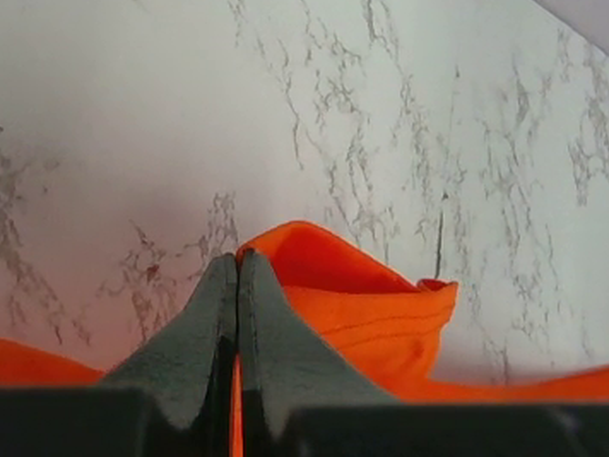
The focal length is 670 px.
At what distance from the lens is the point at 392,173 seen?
0.40m

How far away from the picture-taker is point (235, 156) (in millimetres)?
330

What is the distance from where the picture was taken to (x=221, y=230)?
32.3 cm

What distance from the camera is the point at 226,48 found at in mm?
331

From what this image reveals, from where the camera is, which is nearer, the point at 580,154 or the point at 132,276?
the point at 132,276

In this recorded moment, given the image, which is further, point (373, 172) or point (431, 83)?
point (431, 83)

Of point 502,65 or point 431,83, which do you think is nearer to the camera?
point 431,83

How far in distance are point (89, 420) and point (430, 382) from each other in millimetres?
384

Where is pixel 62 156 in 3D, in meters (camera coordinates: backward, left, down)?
(-0.275, 0.103, -0.030)

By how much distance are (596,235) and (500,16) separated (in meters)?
0.18

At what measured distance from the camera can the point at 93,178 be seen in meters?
0.28

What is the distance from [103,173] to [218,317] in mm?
199

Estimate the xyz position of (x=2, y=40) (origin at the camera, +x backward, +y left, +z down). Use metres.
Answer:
(-0.262, 0.125, -0.078)

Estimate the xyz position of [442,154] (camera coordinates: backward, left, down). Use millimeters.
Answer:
(-426, -85, -46)

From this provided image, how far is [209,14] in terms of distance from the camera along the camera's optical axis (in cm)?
32.5

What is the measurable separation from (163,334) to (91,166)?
203mm

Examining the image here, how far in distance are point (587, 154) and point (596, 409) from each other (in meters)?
0.54

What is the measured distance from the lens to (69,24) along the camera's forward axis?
11.01 inches

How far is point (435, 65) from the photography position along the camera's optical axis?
0.43m

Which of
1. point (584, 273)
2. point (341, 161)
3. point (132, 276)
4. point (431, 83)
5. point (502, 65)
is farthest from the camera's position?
point (584, 273)

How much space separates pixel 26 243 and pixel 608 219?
446 millimetres

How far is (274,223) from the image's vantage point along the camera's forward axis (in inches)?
13.49

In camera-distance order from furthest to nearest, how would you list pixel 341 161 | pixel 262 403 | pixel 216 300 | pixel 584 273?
pixel 584 273 > pixel 341 161 > pixel 216 300 > pixel 262 403
